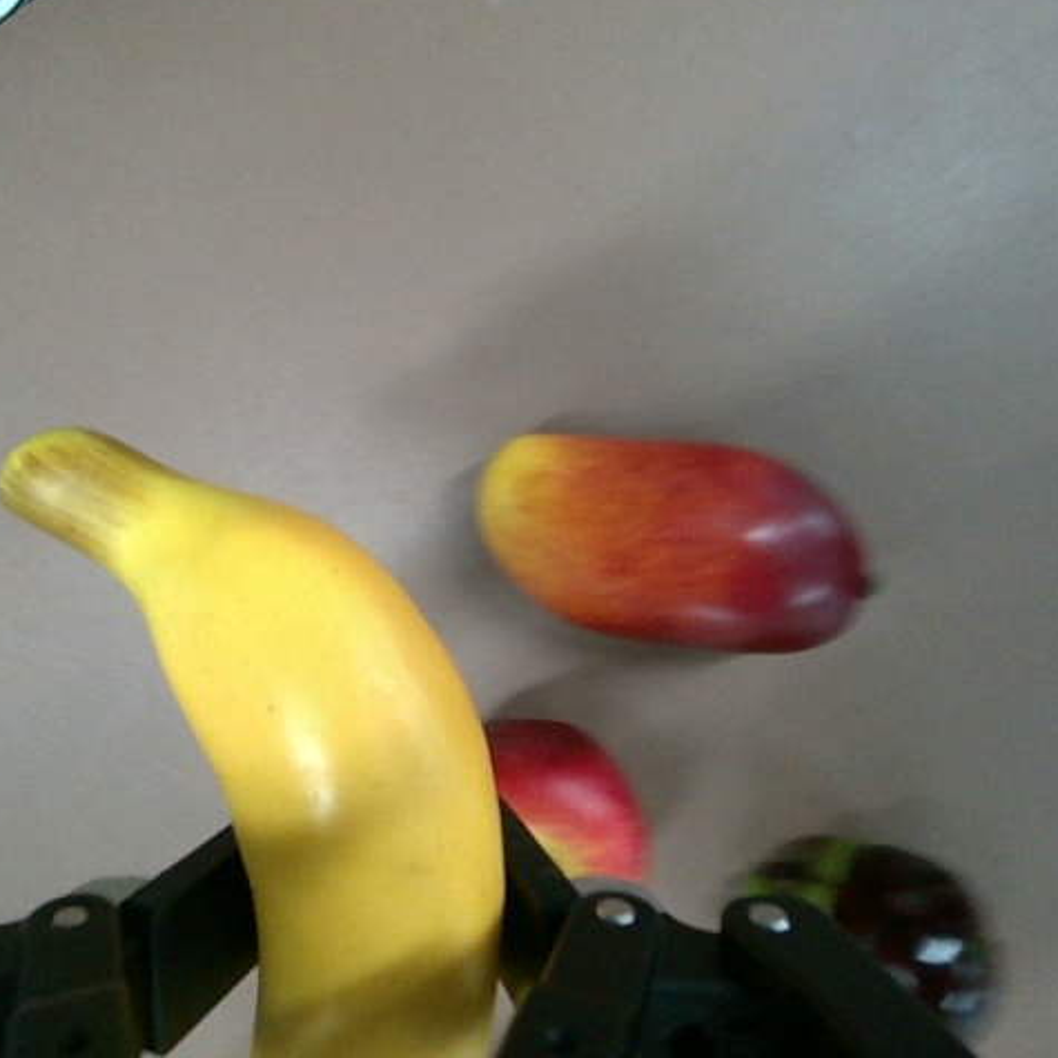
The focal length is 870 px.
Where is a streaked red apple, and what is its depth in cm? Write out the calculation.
Position in the image: (582, 802)
Opposite edges: (507, 720), (642, 877)
Apparent span = √((642 - 507)² + (877 - 720)²) = 207 px
True span ≈ 6.3 cm
Depth = focal length × true span / apparent span = 870 × 6.3 / 207 = 26.5 cm
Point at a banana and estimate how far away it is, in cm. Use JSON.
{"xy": [299, 702], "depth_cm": 11.6}
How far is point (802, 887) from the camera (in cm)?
29.3
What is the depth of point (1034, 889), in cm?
30.7
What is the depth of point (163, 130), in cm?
30.6
